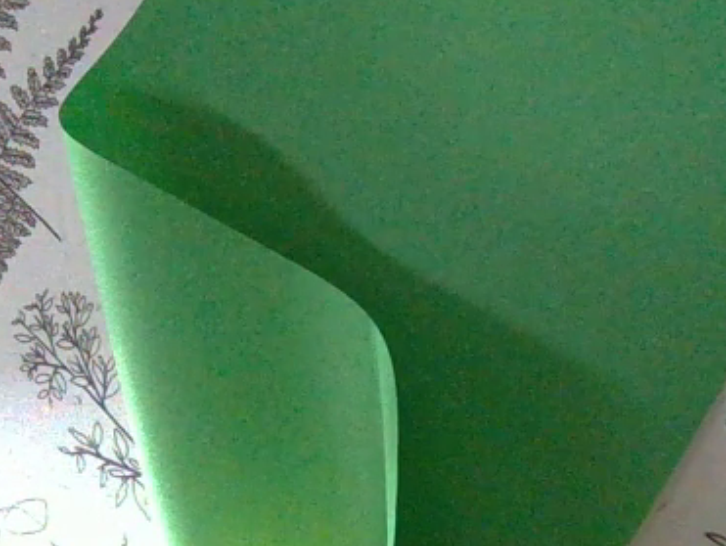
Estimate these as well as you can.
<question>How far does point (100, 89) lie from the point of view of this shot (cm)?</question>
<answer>12.2 cm</answer>
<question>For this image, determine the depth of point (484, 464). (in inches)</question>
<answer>3.7 in</answer>
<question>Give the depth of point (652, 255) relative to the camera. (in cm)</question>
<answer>9.0 cm</answer>
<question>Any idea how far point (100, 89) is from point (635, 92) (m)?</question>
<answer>0.080 m</answer>
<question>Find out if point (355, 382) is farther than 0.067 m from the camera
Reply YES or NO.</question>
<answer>YES</answer>
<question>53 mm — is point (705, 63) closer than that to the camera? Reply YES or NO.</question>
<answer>NO</answer>
